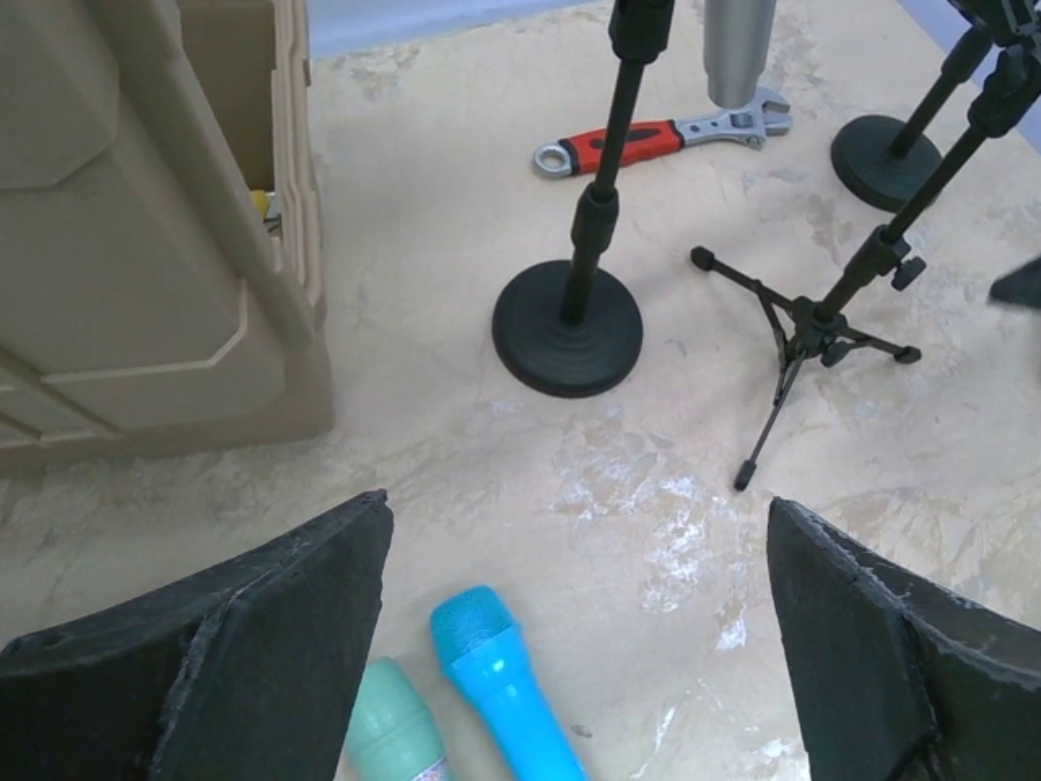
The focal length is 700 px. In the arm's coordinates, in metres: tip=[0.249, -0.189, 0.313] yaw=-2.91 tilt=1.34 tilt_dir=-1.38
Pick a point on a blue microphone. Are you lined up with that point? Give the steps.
Blue microphone: pixel (479, 646)
Spot straight below the gripper: (520, 666)
Error right in the picture ≈ -0.023 m
Error up in the picture ≈ 0.008 m
Picture right, in the arm's axes = (cos(yaw), sin(yaw)) = (cos(-2.91), sin(-2.91)) = (-0.973, -0.230)
Picture up, in the arm's axes = (-sin(yaw), cos(yaw)) = (0.230, -0.973)
Move = error right · picture right + error up · picture up = -0.023 · (-0.973, -0.230) + 0.008 · (0.230, -0.973) = (0.024, -0.002) m
Goal = tip + move = (0.249, -0.189) + (0.024, -0.002) = (0.273, -0.191) m
Distance to move = √(0.024² + (-0.002)²) = 0.024 m
Lined up (within 0.02 m)? 0.024 ≥ 0.02, so no
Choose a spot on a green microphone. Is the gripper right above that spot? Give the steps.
Green microphone: pixel (392, 744)
Spot straight below the gripper: (520, 666)
Error right in the picture ≈ -0.061 m
Error up in the picture ≈ -0.038 m
Picture right, in the arm's axes = (cos(yaw), sin(yaw)) = (cos(-2.91), sin(-2.91)) = (-0.973, -0.230)
Picture up, in the arm's axes = (-sin(yaw), cos(yaw)) = (0.230, -0.973)
Move = error right · picture right + error up · picture up = -0.061 · (-0.973, -0.230) + (-0.038) · (0.230, -0.973) = (0.051, 0.051) m
Goal = tip + move = (0.249, -0.189) + (0.051, 0.051) = (0.300, -0.138) m
Distance to move = √(0.051² + 0.051²) = 0.072 m
Lined up (within 0.02 m)? 0.072 ≥ 0.02, so no
